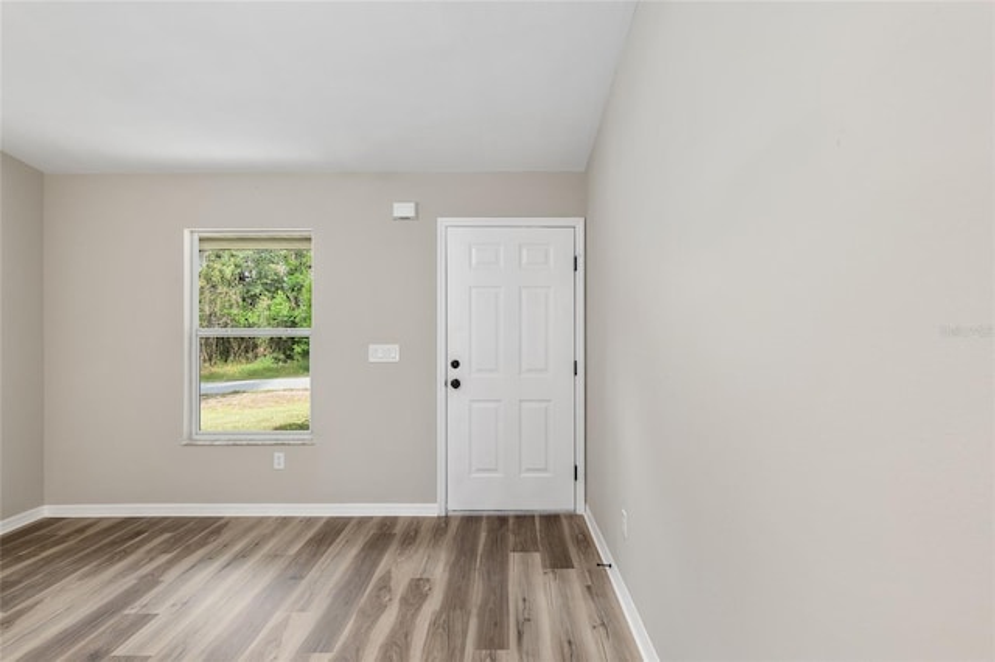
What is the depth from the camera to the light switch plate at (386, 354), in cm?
386.7
